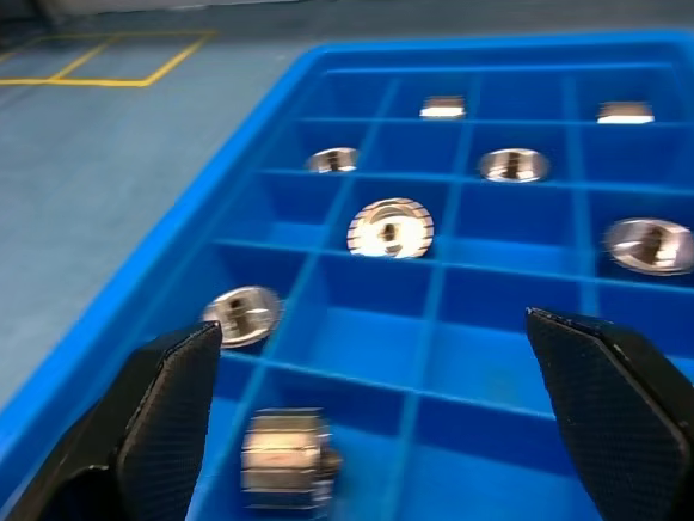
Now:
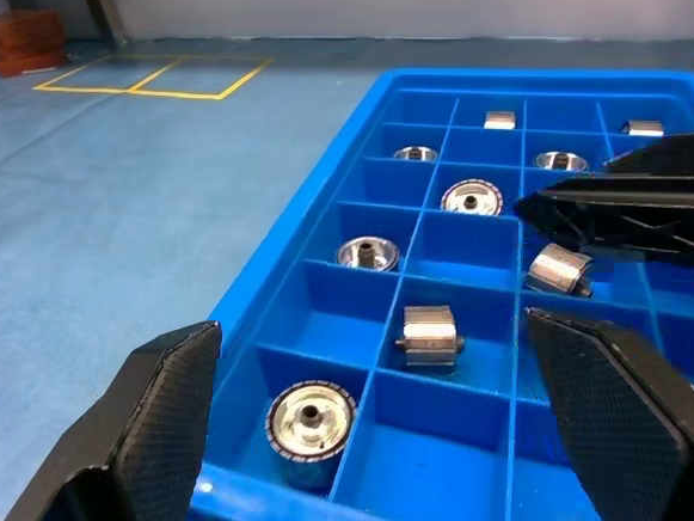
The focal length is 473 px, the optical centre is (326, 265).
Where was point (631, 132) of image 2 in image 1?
[608, 118]
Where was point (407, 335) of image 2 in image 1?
[253, 464]
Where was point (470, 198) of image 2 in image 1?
[388, 227]
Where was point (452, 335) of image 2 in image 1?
[312, 465]
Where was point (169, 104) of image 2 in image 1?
[89, 95]
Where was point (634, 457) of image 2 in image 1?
on the gripper
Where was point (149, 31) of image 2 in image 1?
[87, 5]
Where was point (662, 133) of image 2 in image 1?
[649, 118]
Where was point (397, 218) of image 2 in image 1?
[286, 260]
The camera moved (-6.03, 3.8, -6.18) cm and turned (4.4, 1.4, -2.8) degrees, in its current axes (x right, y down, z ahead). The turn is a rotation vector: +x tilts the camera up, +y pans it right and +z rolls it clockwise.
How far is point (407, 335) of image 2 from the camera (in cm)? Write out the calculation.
In image 1: (253, 464)
Lens distortion: small
Corrected for the turn = (253, 464) rotated by (-4.4, -1.4, 2.8) degrees = (227, 505)
Shift in x = 227 - 407 = -180 px
Pixels from centre = 227 - 326 = -99 px
Depth = (focal length · move right - pixels from centre · move ahead) / shift = (473 · (-6.03) - (-99) · (-6.18)) / (-180) = (-2852.19 - 611.82) / (-180) = -3464.01 / (-180) = 19.2 cm
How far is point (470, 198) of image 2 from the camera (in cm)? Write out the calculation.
In image 1: (388, 227)
Lens distortion: small
Corrected for the turn = (388, 227) rotated by (-4.4, -1.4, 2.8) degrees = (377, 266)
Shift in x = 377 - 470 = -93 px
Pixels from centre = 377 - 326 = 51 px
Depth = (focal length · move right - pixels from centre · move ahead) / shift = (473 · (-6.03) - 51 · (-6.18)) / (-93) = (-2852.19 - (-315.18)) / (-93) = -2537.01 / (-93) = 27.3 cm
